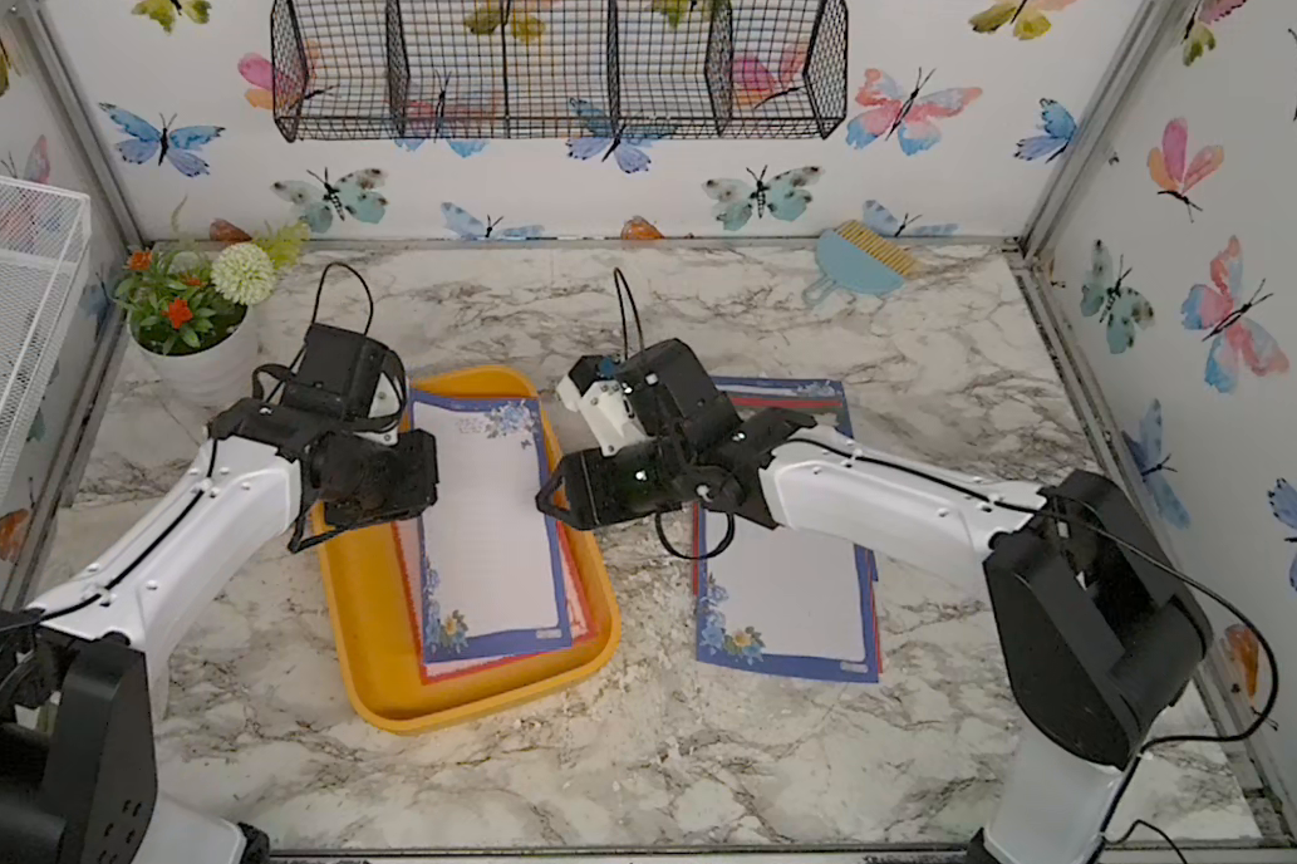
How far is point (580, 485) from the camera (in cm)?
79.2
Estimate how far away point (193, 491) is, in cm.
55.4
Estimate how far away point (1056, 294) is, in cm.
124.6
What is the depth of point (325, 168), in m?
1.195
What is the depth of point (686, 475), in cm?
70.6
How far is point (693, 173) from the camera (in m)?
1.199
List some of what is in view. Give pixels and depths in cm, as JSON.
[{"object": "potted artificial flowers", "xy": [190, 314], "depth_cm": 96.4}]
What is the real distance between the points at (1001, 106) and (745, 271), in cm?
35.2
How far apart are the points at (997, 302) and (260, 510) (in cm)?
96.8
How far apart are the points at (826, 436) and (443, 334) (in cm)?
59.4
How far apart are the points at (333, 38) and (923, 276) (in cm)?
77.5
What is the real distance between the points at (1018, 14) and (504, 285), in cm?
65.5
